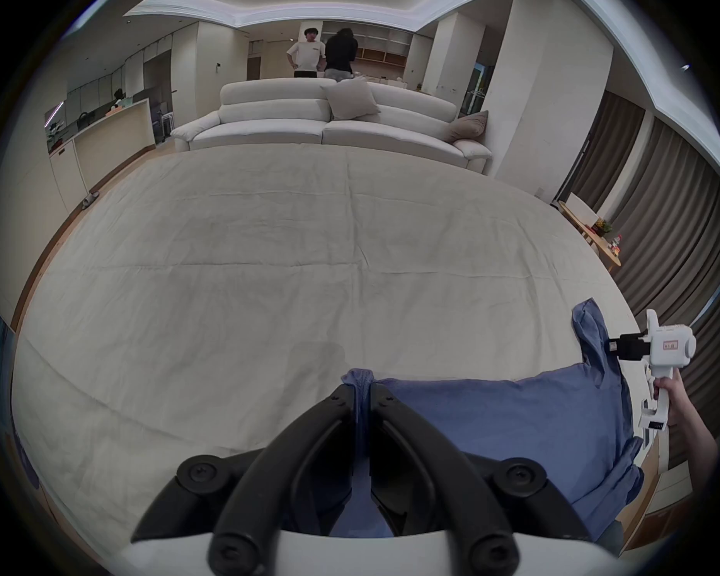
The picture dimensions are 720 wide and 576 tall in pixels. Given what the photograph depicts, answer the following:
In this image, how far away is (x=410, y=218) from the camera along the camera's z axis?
386 millimetres

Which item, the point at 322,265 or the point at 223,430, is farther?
the point at 322,265

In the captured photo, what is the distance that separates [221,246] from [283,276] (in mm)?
119

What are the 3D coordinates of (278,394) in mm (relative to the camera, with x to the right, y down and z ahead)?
(-75, 96, 176)

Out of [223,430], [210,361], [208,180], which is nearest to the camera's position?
[223,430]

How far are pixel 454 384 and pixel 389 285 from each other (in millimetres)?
143

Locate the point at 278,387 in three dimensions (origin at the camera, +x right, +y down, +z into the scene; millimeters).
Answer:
(-75, 91, 180)

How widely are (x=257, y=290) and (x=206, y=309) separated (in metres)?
0.067

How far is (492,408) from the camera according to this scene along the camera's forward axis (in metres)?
0.159

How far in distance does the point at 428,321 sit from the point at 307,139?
1.640 m

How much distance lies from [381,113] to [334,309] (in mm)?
2114

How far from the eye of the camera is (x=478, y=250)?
36.4cm

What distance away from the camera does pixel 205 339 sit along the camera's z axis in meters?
0.192

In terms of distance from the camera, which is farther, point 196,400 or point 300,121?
point 300,121

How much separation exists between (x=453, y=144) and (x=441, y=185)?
1534 mm

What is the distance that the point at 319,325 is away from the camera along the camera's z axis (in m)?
0.227

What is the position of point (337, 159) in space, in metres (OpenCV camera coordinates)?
(-0.063, -0.362, 0.547)

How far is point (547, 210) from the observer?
70.0cm

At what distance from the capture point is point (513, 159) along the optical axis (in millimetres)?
1249

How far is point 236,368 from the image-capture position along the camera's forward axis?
0.182m

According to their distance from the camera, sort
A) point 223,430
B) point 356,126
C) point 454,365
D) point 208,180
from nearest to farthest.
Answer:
point 223,430 < point 454,365 < point 208,180 < point 356,126

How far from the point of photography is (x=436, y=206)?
44.1 centimetres

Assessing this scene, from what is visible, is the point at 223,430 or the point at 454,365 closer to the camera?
the point at 223,430
